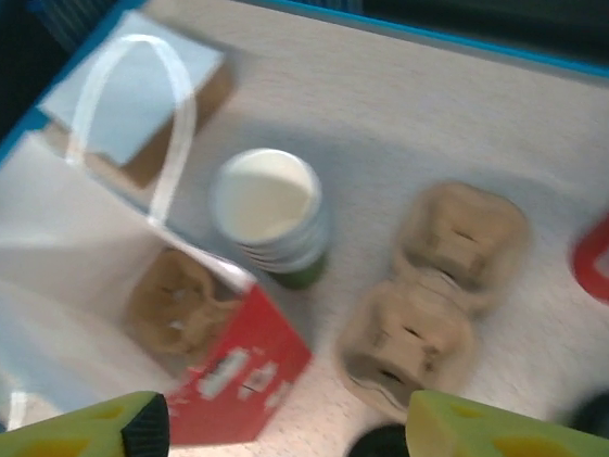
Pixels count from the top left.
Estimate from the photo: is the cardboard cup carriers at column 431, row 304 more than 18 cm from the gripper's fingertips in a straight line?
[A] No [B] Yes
B
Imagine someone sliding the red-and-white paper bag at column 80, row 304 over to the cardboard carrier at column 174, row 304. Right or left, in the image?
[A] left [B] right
B
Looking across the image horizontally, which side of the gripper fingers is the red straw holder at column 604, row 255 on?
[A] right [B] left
A
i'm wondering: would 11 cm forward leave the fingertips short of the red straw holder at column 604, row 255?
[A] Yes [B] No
A
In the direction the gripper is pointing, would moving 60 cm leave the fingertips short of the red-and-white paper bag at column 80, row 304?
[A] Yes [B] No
B
